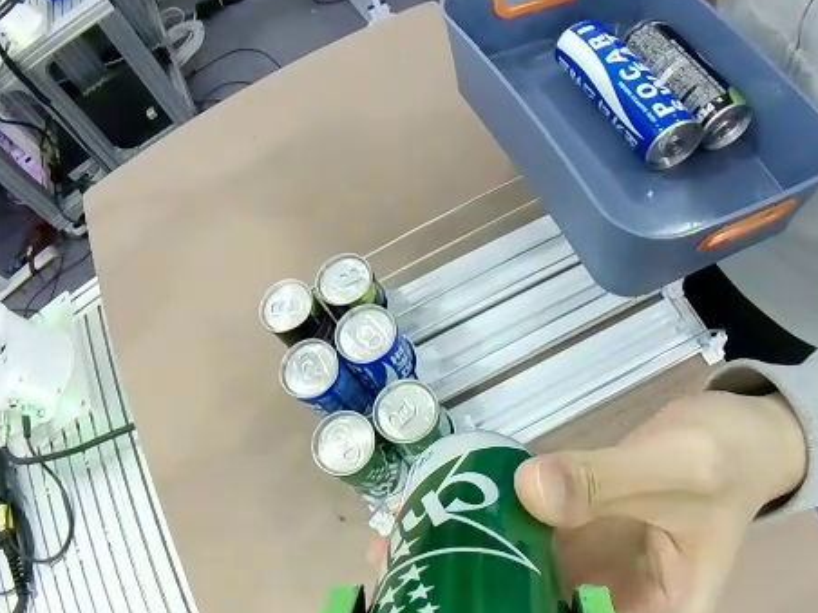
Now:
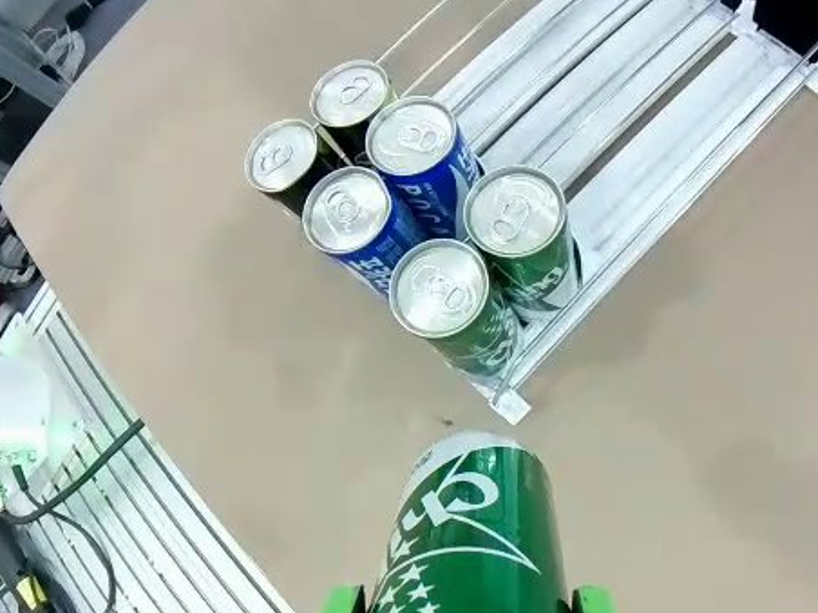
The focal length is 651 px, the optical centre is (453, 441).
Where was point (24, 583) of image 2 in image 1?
[0, 508]
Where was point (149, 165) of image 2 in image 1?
[205, 237]
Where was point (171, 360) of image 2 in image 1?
[172, 398]
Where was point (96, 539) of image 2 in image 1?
[69, 497]
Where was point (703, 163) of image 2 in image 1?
[586, 396]
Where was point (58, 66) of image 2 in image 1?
[173, 49]
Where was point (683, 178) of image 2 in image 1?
[567, 402]
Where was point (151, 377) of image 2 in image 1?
[154, 403]
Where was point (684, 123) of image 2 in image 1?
[587, 360]
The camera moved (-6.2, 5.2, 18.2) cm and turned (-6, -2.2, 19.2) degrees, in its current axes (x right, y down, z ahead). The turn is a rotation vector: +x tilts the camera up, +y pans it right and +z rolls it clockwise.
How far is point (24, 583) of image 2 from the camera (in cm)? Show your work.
Match in image 1: (0, 508)
Lens distortion: too large to triangulate
Depth by eye ≈ 67.7 cm
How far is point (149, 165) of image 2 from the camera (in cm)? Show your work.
Match in image 1: (205, 237)
Lens distortion: too large to triangulate
Depth by eye ≈ 55.4 cm
